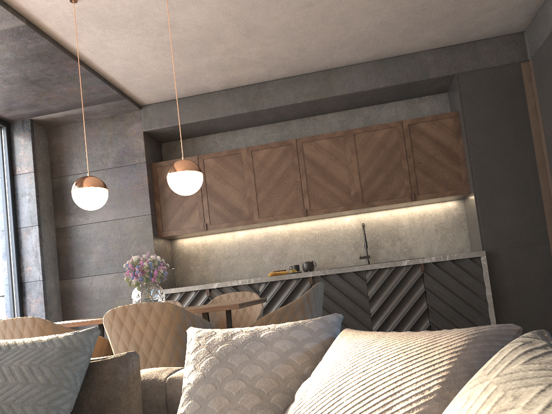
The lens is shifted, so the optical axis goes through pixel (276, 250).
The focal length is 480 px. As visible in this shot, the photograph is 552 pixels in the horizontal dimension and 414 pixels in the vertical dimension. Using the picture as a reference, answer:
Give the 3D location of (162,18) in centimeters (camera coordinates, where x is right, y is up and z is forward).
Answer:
(-90, 184, 378)

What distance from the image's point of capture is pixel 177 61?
4499 millimetres

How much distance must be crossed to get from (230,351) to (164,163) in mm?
4430

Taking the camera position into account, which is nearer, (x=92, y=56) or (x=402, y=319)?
(x=92, y=56)

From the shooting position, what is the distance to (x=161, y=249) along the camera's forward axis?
5474mm

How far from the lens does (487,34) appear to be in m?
4.67

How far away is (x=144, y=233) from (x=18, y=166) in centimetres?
158

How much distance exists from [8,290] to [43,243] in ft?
2.00

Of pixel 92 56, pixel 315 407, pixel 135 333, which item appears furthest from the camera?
pixel 92 56

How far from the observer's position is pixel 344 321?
478 cm

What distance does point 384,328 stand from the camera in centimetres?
471

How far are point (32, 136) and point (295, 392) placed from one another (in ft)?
16.9

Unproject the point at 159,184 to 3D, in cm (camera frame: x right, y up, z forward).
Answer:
(-134, 76, 546)

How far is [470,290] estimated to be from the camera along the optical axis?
4.56 metres

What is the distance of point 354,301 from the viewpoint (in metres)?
4.76

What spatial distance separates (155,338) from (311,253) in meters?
3.32

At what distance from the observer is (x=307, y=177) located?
5152 mm

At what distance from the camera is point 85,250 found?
5.43 m

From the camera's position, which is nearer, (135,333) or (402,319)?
(135,333)

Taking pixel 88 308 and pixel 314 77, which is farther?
pixel 88 308

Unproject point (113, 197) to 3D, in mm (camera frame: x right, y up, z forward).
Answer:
(-1845, 609, 5403)

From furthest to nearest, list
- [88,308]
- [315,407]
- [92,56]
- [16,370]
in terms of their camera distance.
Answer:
[88,308]
[92,56]
[16,370]
[315,407]

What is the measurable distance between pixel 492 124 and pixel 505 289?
162 cm
